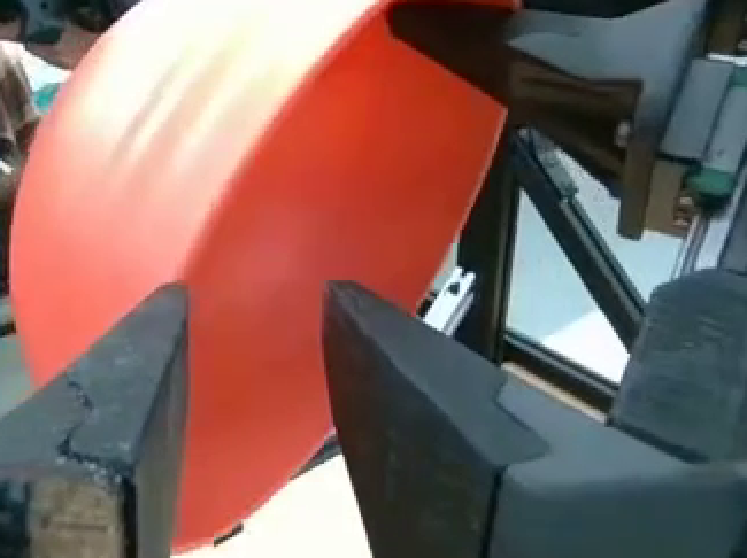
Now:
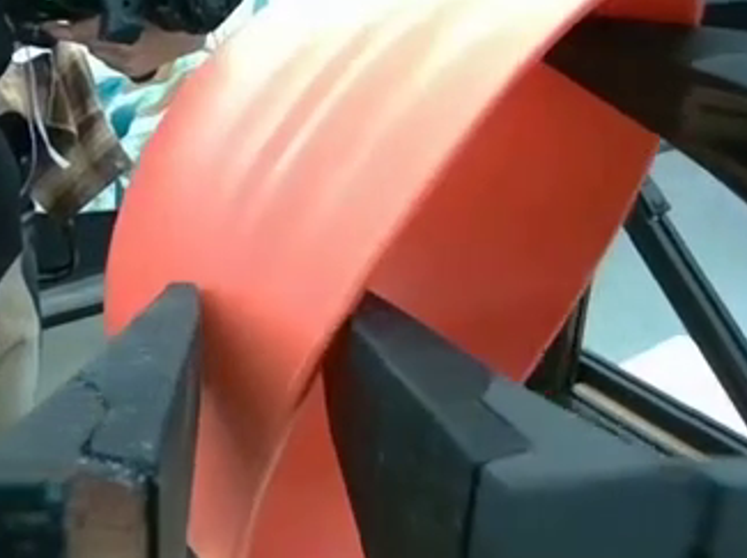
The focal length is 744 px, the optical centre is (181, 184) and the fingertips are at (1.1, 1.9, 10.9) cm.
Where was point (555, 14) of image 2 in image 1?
[364, 5]
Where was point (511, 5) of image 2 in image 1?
out of view
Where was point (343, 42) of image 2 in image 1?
[191, 35]
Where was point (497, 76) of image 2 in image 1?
[312, 59]
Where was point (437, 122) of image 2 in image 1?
[261, 101]
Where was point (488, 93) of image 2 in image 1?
[301, 73]
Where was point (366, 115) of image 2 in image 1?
[205, 98]
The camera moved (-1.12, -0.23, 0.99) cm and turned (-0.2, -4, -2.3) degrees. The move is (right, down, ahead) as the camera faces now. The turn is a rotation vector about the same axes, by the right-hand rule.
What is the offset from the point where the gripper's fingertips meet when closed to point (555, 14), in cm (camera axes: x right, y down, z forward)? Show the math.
Same point in image 1: (364, 5)
Lens distortion: small
With the camera's turn undone = (364, 5) rotated by (0.2, 4, 2.3) degrees = (428, 7)
Disparity in x = 428 - 555 = -127 px
Pixels from centre = 428 - 181 = 247 px
Depth = (focal length * move right - pixels from centre * move ahead) / disparity = (744 * (-1.12) - 247 * 0.99) / (-127) = (-833.28 - 244.53) / (-127) = -1077.81 / (-127) = 8.5 cm
Right of the camera = (x - centre x) * depth / focal length = (555 - 181) * 8.5 / 744 = 4.3 cm
Down from the camera = (y - centre y) * depth / focal length = (14 - 184) * 8.5 / 744 = -1.9 cm
Offset = (right, down, depth) - fingertips = (4.3, -1.9, 8.5) - (1.1, 1.9, 10.9) = (3.2, -3.8, -2.4) cm
Would the fingertips close on that exact spot? no
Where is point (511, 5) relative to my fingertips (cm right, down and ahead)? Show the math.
Same point in image 1: out of view, so can't triangulate
Depth by eye: about 9.9 cm
Right of the camera = (x - centre x) * depth / focal length = (511 - 181) * 9.9 / 744 = 4.4 cm
Down from the camera = (y - centre y) * depth / focal length = (5 - 184) * 9.9 / 744 = -2.4 cm
Offset = (right, down, depth) - fingertips = (4.4, -2.4, 9.9) - (1.1, 1.9, 10.9) = (3.3, -4.3, -1.0) cm
Would the fingertips close on that exact spot? no
